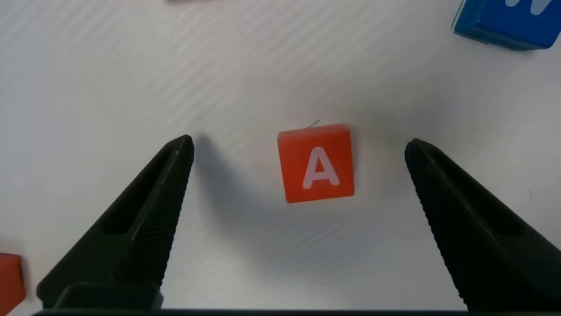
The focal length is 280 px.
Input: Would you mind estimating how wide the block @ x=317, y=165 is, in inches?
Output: 1.2
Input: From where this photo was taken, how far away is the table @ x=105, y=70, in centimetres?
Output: 12.4
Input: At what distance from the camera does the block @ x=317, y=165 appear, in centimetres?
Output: 11.8
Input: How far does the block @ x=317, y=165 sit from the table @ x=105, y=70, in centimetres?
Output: 10.2
